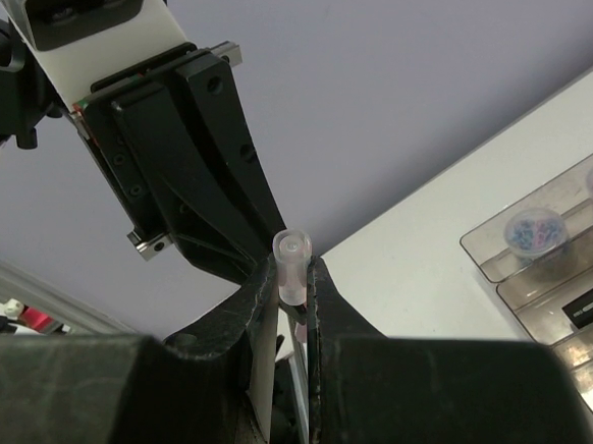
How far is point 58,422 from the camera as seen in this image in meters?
0.030

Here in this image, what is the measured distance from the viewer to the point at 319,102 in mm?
574

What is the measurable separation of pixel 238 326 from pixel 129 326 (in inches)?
29.40

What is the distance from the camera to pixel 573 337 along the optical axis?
0.376 meters

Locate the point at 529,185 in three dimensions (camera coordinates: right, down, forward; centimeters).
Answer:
(30.6, -4.8, 51.4)

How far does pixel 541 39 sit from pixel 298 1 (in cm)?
37.1

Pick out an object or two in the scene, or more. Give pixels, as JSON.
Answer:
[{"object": "clear cap", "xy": [292, 251]}]

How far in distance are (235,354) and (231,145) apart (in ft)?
0.415

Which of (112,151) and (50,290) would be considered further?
(50,290)

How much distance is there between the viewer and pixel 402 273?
557 mm

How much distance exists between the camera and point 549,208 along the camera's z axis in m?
0.449

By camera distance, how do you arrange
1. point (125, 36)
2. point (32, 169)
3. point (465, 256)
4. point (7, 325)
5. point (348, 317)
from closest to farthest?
point (348, 317) → point (125, 36) → point (7, 325) → point (465, 256) → point (32, 169)

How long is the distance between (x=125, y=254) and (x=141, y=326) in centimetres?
17.6

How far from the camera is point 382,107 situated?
1.944ft

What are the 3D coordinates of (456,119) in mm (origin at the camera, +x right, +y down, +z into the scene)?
(255, -163, 624)

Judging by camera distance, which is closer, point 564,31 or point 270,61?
point 270,61

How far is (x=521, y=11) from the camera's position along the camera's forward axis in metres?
0.547

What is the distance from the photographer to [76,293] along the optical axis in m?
0.684
